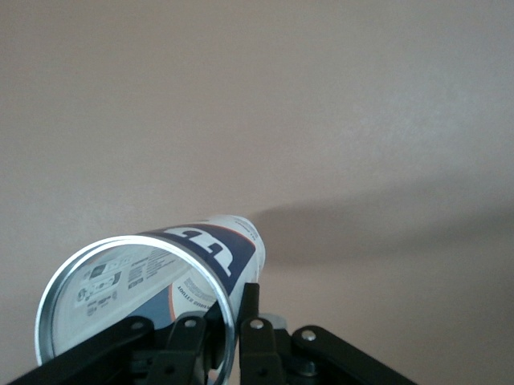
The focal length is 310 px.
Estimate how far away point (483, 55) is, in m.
0.37
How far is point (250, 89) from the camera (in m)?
0.38
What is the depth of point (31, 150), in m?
0.39
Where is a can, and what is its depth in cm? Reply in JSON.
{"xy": [159, 274], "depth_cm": 19.6}
